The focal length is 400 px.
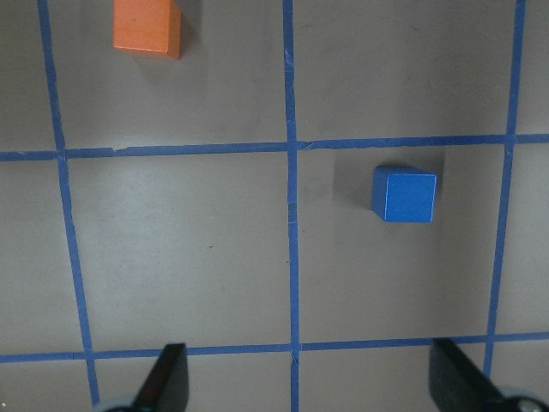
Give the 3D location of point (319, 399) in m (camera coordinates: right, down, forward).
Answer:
(0.054, 0.240, 0.494)

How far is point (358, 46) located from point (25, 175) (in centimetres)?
37.6

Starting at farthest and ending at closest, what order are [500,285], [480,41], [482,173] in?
[500,285]
[482,173]
[480,41]

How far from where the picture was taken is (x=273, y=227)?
1.461 feet

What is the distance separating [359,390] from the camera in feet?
1.616

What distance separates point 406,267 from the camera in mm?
460

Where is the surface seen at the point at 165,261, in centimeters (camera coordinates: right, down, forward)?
(-12.4, 6.2, 45.0)

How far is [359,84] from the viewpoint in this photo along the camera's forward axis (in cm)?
41.5

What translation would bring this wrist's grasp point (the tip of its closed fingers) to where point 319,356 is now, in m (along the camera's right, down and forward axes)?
(0.040, 0.124, 0.321)

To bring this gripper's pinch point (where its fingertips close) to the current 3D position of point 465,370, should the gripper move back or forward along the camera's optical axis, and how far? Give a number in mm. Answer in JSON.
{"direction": "back", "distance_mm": 40}

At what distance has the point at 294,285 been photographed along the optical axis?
0.461 metres

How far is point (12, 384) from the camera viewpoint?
1.568 feet

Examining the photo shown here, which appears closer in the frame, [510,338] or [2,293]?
[2,293]

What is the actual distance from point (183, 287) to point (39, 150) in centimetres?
21.2

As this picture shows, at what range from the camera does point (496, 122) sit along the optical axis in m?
0.427

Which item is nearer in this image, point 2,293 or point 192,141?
point 192,141

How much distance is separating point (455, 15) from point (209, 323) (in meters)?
0.426

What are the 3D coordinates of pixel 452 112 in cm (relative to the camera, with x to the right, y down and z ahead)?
(18.7, -9.9, 42.4)

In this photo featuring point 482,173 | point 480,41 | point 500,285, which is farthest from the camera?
point 500,285

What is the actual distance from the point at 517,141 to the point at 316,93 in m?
0.226

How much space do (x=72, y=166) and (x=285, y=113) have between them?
0.764ft

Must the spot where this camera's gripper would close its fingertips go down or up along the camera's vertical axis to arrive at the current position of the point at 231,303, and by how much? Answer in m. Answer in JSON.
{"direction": "down", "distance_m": 0.055}

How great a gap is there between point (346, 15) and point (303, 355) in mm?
382

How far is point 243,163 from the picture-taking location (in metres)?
0.429

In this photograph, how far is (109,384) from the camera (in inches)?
18.94

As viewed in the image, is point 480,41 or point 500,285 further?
point 500,285

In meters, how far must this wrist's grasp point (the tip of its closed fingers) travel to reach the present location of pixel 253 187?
0.288
